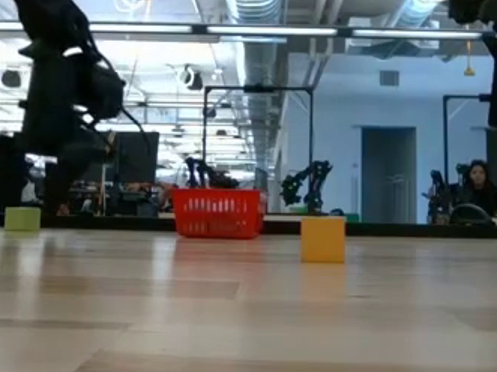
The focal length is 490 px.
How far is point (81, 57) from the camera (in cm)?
67.7
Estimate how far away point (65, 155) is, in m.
0.60
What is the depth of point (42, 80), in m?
0.64
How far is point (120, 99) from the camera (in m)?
0.73
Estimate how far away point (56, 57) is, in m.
0.64
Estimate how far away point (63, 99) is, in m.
0.65
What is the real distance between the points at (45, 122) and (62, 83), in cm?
5.6
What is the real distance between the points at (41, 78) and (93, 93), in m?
0.07
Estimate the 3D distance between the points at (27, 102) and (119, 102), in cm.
13.3
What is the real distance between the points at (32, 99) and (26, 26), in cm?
10.1
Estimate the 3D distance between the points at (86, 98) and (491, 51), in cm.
52.6
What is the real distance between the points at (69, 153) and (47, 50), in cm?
14.5
